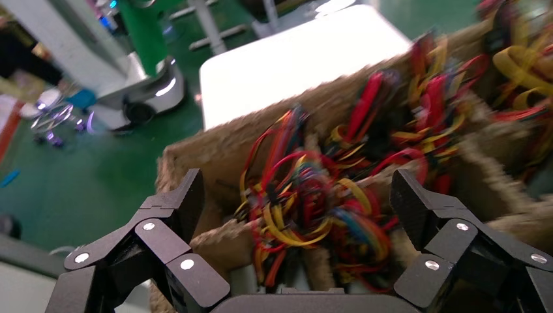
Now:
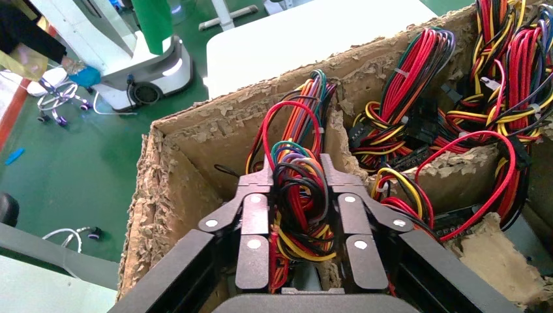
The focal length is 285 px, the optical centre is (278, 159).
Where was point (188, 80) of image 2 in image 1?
[180, 99]
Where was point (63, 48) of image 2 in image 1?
[60, 72]
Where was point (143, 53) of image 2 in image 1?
[138, 75]
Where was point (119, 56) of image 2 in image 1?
[114, 78]
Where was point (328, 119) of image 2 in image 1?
[305, 141]
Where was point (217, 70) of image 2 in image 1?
[212, 95]
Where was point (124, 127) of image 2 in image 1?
[119, 146]
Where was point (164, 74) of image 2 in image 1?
[158, 93]
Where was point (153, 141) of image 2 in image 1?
[168, 163]
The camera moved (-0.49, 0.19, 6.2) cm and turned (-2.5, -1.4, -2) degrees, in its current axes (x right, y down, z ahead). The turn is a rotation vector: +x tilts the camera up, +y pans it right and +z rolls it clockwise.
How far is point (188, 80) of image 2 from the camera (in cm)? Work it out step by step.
Same point in image 1: (180, 99)
Lens distortion: small
Corrected for the turn = (180, 99) rotated by (2.5, 1.4, 2) degrees = (189, 83)
Parallax in y = 83 - 80 = 3 px, too small to triangulate
Depth ~ 180.5 cm
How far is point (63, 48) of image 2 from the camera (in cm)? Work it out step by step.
Same point in image 1: (60, 72)
Lens distortion: small
Corrected for the turn = (60, 72) rotated by (2.5, 1.4, 2) degrees = (71, 52)
Parallax in x = 71 - 63 = 8 px, too small to triangulate
Depth ~ 150.9 cm
